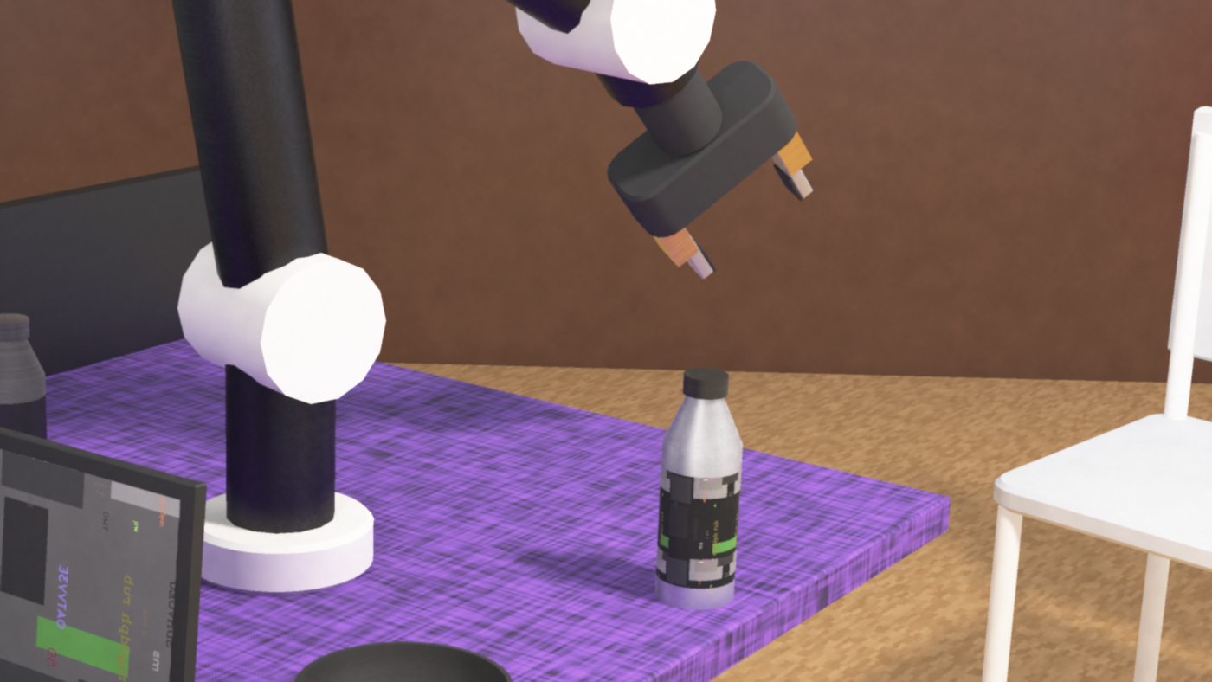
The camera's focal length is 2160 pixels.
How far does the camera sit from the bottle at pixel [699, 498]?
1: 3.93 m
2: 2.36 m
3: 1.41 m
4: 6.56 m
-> 3
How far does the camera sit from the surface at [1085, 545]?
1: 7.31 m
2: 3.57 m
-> 2
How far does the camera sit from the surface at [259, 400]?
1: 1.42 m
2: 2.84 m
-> 1
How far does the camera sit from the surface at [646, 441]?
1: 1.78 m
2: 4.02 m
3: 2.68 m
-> 1
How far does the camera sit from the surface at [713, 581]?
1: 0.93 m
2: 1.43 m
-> 2
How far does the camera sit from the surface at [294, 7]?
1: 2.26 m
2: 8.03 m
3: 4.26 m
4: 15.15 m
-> 3
